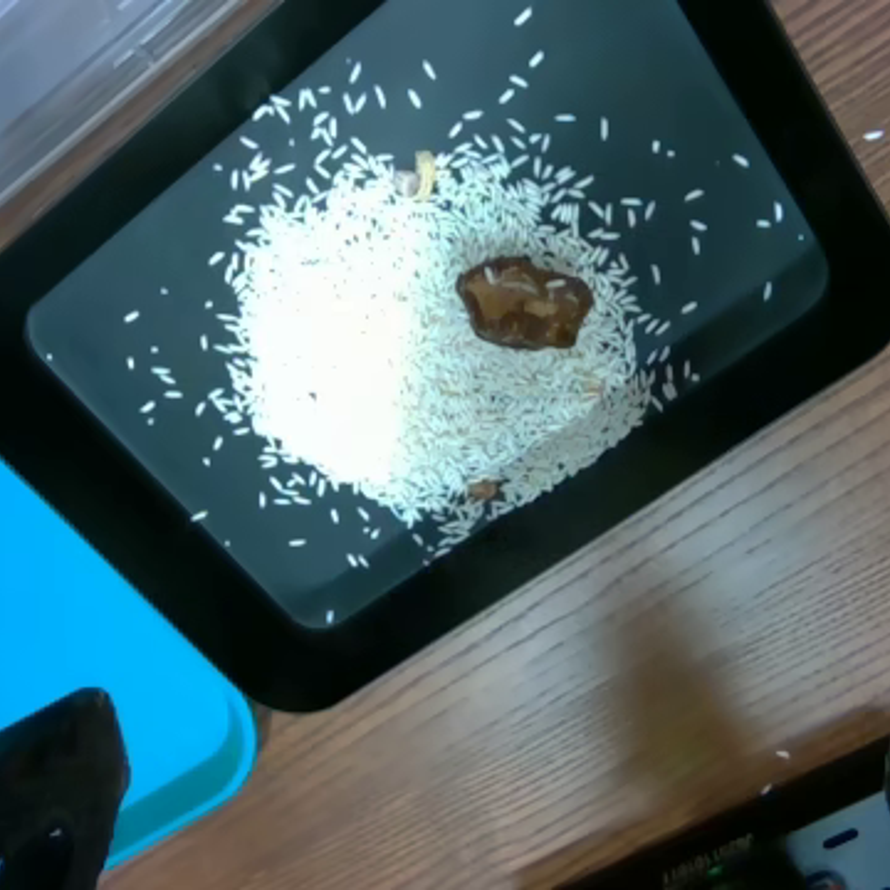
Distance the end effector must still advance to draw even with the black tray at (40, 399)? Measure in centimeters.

19.6 centimeters.

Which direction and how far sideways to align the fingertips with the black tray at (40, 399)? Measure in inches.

Left by 6.6 inches.

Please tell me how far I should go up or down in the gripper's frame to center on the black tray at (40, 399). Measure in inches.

Down by 1.4 inches.

